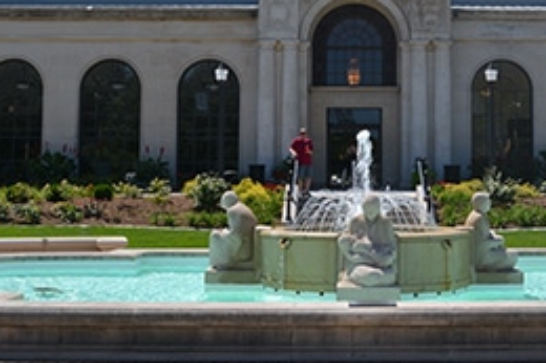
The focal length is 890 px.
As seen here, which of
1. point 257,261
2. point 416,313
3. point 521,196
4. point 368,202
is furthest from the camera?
point 521,196

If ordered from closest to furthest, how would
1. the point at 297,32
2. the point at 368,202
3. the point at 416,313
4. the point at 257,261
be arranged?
the point at 416,313, the point at 368,202, the point at 257,261, the point at 297,32

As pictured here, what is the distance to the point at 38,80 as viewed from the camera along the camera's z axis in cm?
4080

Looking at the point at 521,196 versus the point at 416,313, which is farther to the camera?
the point at 521,196

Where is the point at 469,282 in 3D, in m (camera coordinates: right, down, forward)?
(3.11, 1.59, 14.06)

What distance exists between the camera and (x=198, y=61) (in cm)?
3998

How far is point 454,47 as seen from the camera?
38.4 meters

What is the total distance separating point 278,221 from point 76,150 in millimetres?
15126

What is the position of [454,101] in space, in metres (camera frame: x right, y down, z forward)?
(7.97, -3.48, 38.41)

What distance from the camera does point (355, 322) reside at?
389 inches

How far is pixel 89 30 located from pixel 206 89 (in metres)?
5.84

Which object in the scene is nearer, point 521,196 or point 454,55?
point 521,196

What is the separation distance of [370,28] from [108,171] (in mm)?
13204

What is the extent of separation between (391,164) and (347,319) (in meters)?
30.5

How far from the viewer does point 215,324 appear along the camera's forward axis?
33.2ft

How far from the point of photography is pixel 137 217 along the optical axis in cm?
3065

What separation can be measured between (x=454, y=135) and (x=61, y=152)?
17.3 metres

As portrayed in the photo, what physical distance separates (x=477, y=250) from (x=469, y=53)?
2556cm

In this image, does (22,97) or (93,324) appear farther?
(22,97)

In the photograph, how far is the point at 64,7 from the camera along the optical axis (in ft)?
133

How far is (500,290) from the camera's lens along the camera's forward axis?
14.1m

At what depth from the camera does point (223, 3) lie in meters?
43.9

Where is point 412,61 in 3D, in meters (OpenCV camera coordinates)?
(6.04, -5.17, 37.96)
